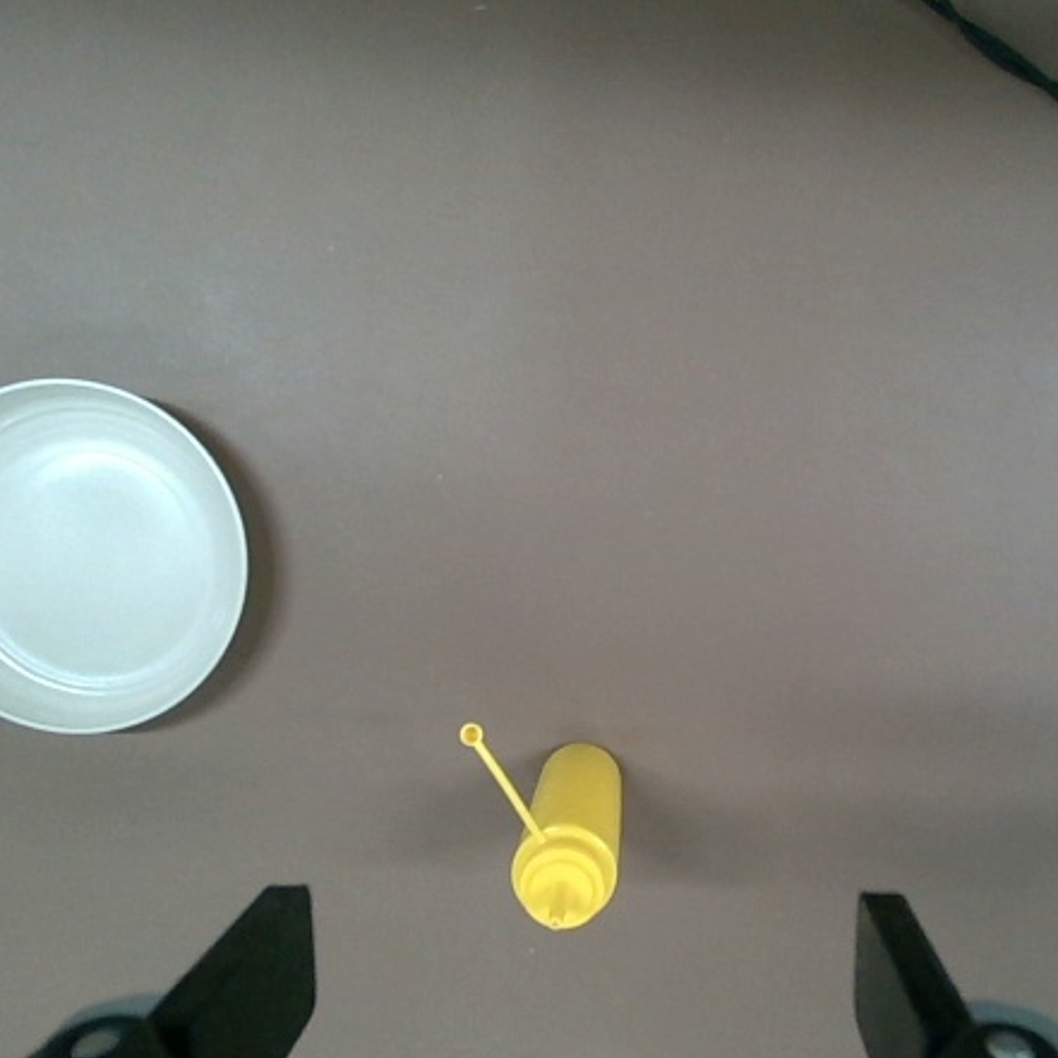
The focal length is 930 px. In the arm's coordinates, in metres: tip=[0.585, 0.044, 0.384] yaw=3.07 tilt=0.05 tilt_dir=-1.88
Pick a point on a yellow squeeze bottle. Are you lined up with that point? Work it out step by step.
Yellow squeeze bottle: at (569, 845)
Going straight down, the gripper lands at: (621, 633)
Gap right in the picture ~ -0.023 m
Gap up in the picture ~ -0.076 m
Picture right, in the arm's axes = (cos(yaw), sin(yaw)) = (cos(3.07), sin(3.07)) = (-0.997, 0.072)
Picture up, in the arm's axes = (-sin(yaw), cos(yaw)) = (-0.072, -0.997)
Move = gap right * picture right + gap up * picture up = -0.023 * (-0.997, 0.072) + (-0.076) * (-0.072, -0.997) = (0.028, 0.074) m
Goal = tip + move = (0.585, 0.044) + (0.028, 0.074) = (0.613, 0.118) m
Length of the move = sqrt(0.028**2 + 0.074**2) = 0.079 m
Lined up (within 0.02 m)? 0.079 >= 0.02, so no
